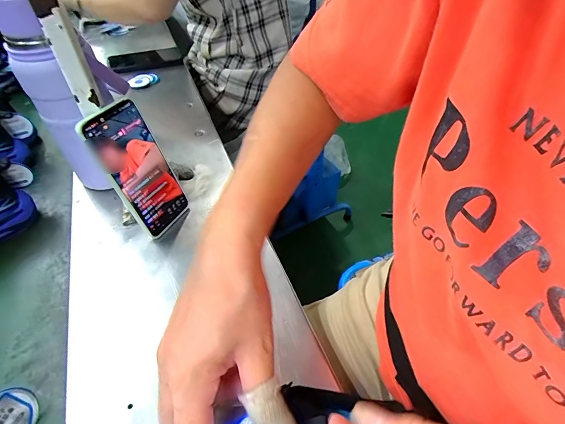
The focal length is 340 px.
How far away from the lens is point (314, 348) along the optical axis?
37.9 centimetres

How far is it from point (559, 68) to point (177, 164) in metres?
0.493

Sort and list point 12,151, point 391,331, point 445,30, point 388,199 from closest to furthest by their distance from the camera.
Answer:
point 445,30 < point 391,331 < point 12,151 < point 388,199

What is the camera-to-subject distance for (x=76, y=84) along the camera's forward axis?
13.54 inches

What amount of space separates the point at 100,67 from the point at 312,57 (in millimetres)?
286

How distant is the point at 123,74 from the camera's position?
0.761m

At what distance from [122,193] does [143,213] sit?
0.038 metres

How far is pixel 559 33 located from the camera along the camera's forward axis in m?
0.128

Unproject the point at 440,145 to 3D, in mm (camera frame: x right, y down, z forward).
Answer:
(80, -33, 172)

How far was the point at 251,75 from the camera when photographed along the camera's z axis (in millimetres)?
848

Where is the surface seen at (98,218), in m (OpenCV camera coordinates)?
(-0.256, 0.009, 0.477)

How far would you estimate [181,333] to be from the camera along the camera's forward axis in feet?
0.619

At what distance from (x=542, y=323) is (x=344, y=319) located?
26.6cm

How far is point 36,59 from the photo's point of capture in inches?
14.77

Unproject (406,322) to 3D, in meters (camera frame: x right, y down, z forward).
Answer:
(0.090, 0.080, 0.248)

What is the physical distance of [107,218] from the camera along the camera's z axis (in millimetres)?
478

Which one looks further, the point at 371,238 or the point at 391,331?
the point at 371,238

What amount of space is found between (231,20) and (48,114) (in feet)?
1.732

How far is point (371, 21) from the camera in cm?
21.7

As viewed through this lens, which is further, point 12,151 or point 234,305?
point 12,151

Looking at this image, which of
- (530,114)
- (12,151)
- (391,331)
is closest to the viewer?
(530,114)

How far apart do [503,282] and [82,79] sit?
395mm
